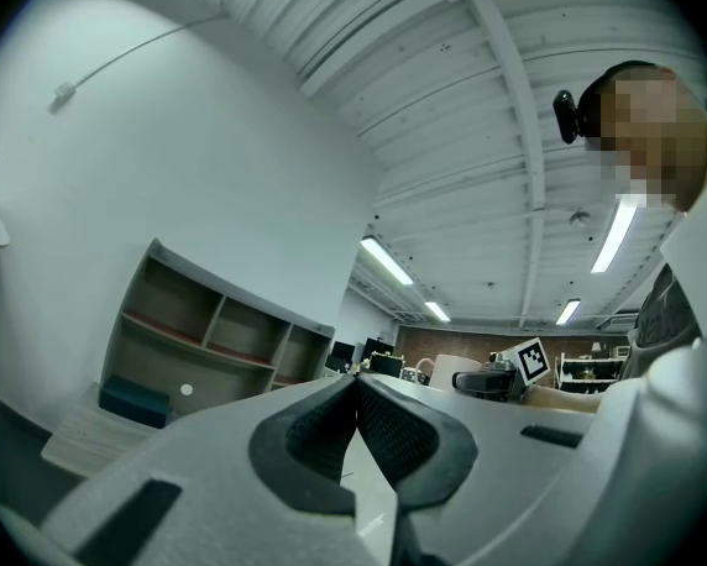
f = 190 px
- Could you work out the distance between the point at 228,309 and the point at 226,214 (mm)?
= 437
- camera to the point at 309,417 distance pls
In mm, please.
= 66
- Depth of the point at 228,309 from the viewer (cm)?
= 72.7
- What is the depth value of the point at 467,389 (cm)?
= 23.2
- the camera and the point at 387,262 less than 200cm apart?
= No.
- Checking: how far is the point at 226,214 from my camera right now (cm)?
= 72.6
